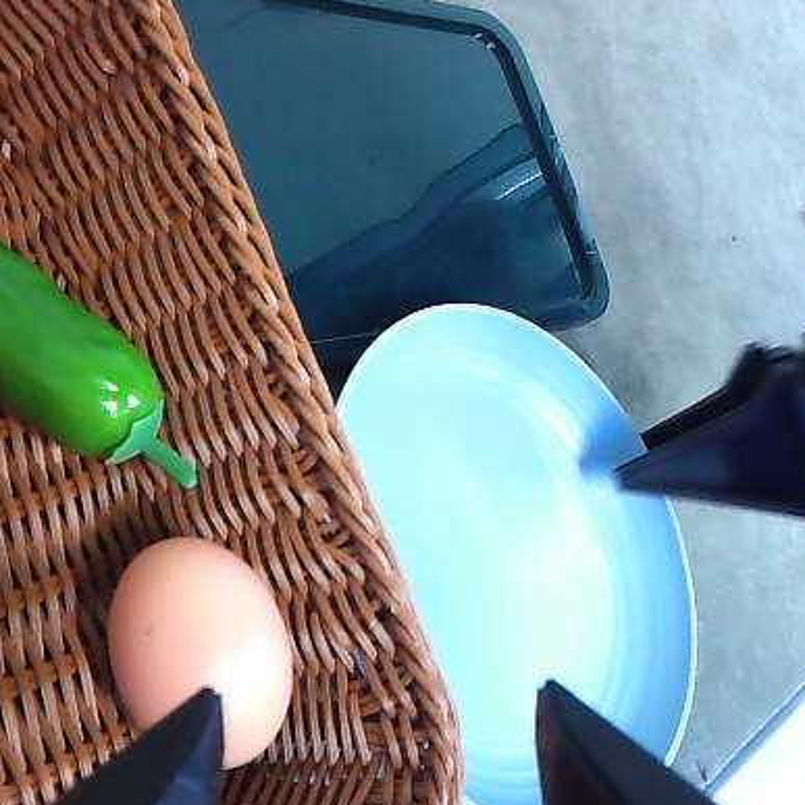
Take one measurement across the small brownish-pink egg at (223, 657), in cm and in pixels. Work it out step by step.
Physical size ≈ 5.1 cm
Edge pixels: (108, 609), (292, 686)
Size in pixels = √((292 - 108)² + (686 - 609)²) = 199 px
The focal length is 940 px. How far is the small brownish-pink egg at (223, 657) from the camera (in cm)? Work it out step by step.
Distance from the camera = focal length · physical size / size in pixels = 940 · 5.1 / 199 = 24.1 cm
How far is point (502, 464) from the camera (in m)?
0.396
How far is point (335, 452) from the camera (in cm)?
25.7
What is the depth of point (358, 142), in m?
0.396
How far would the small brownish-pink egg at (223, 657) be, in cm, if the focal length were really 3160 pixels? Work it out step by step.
Distance from the camera = focal length · physical size / size in pixels = 3160 · 5.1 / 199 = 81.0 cm
